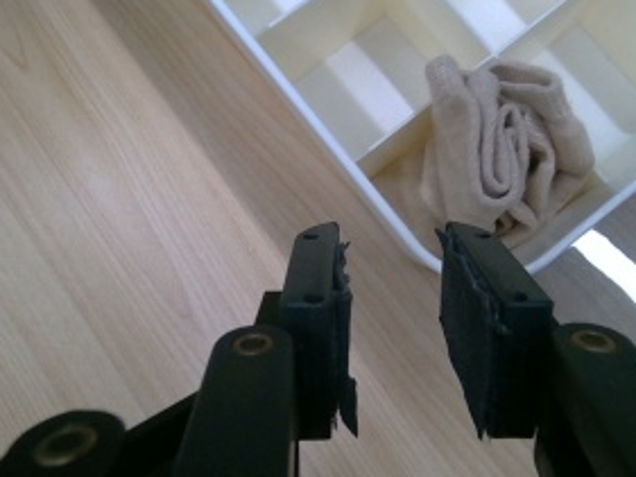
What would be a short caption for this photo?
Robot gripper near a folded cloth in a divided box
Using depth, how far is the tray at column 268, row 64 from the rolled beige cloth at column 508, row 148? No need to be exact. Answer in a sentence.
The distance is about 8 centimeters.
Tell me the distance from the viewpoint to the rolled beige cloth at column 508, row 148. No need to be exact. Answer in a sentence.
The depth is 15 centimeters.
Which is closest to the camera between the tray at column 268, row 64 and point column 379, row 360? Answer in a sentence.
The tray at column 268, row 64 is nearer.
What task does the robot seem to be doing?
It seems to be placing a folded beige fabric item into a compartment of a white organizer, or taking it out.
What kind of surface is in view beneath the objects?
A light wood-grain surface
